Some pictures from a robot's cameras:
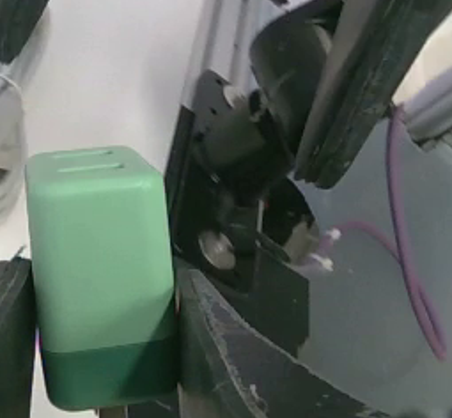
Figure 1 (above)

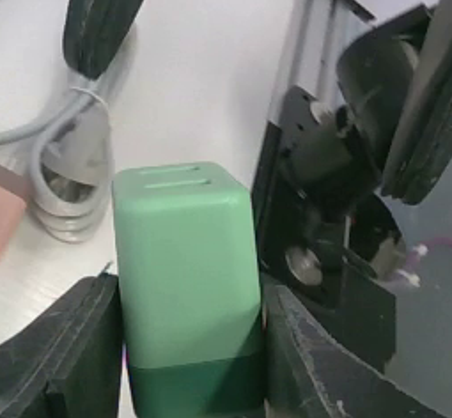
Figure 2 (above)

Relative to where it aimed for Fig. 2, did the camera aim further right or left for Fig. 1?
right
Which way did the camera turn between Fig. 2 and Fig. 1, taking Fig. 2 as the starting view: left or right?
right
